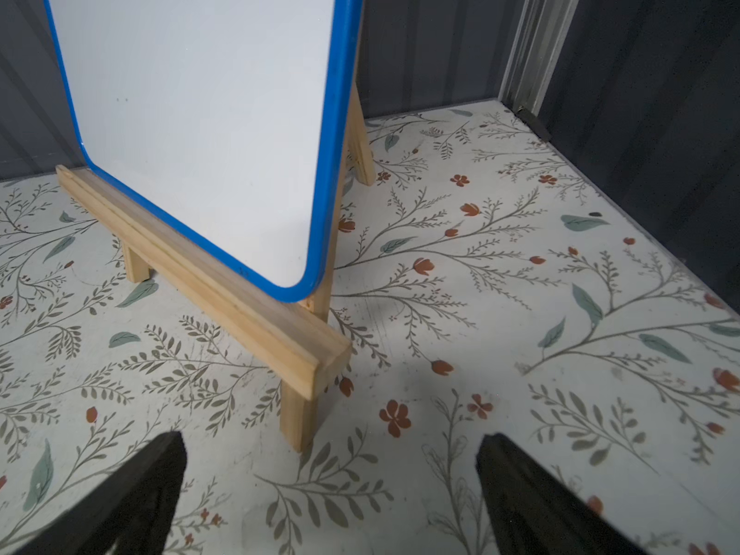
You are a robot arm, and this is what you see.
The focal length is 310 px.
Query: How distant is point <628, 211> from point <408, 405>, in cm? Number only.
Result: 31.4
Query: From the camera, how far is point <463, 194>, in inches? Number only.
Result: 11.8
